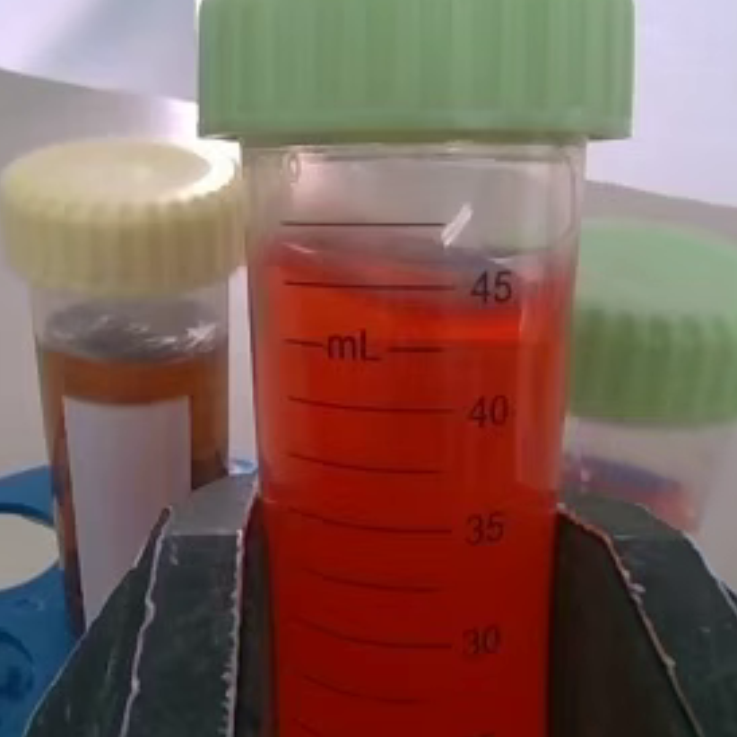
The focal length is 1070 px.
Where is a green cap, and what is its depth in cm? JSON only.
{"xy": [380, 44], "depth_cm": 7.2}
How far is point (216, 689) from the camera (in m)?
0.063
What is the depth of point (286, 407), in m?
0.084
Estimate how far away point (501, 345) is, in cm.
7.8
